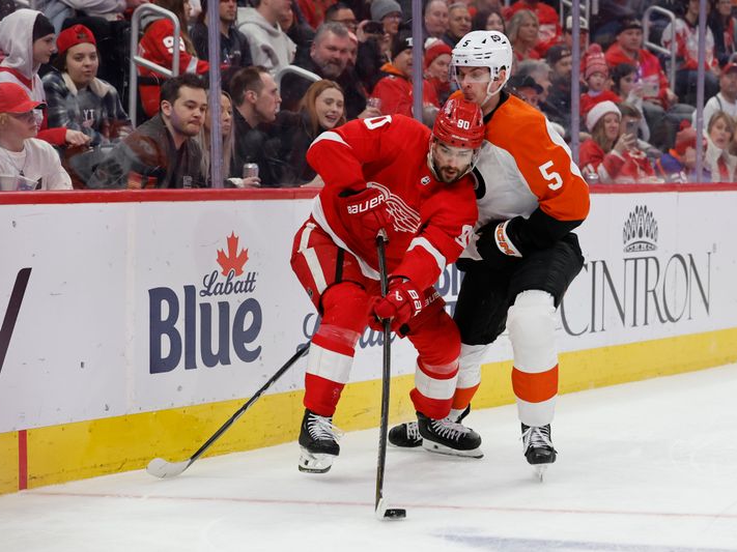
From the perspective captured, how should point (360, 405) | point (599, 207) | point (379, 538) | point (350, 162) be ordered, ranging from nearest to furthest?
point (379, 538) < point (350, 162) < point (360, 405) < point (599, 207)

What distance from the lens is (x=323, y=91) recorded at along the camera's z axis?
33.0 ft

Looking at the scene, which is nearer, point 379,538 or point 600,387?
point 379,538

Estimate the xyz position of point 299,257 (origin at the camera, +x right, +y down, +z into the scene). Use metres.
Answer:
(-0.22, -0.06, 8.31)

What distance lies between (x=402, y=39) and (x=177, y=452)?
9.18ft

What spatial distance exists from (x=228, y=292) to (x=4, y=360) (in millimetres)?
1502

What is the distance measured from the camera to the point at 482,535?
21.8ft

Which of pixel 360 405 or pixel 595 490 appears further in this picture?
pixel 360 405

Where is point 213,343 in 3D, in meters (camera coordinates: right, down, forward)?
(-0.53, 0.23, 8.77)

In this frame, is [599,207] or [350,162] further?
[599,207]

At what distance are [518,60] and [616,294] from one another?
1.20 metres

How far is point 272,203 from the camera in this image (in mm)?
9236

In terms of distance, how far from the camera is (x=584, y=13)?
12807mm

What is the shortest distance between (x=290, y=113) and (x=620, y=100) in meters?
4.03

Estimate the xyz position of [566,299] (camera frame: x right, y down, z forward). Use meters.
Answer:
(0.89, 0.11, 11.68)

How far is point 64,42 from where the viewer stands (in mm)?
8177

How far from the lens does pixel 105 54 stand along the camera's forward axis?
8.45 metres

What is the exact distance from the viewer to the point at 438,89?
11.0 meters

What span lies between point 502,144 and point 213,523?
1.85 metres

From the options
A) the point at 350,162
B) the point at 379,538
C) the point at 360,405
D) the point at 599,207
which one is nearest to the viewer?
the point at 379,538

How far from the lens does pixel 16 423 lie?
7548 millimetres

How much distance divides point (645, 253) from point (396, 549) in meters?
6.41

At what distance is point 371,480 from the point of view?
804 centimetres
